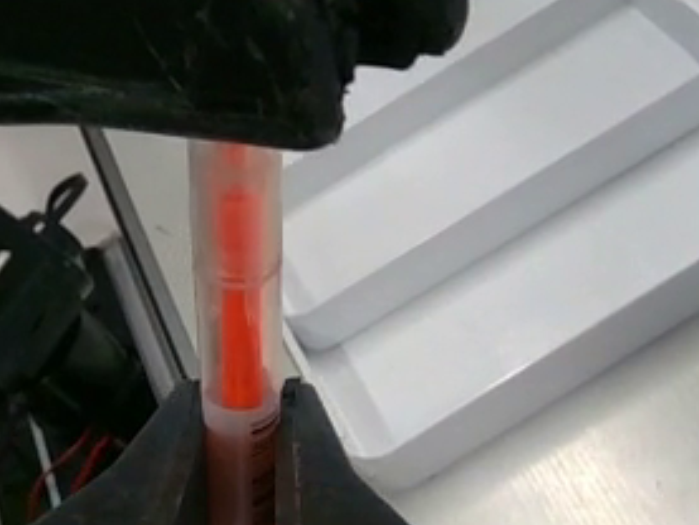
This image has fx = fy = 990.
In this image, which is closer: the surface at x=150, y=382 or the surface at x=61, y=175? surface at x=150, y=382
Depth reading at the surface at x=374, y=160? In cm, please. 57.8
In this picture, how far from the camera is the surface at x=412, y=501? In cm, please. 46.0
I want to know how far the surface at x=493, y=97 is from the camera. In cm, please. 57.5
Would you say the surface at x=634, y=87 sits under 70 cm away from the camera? yes
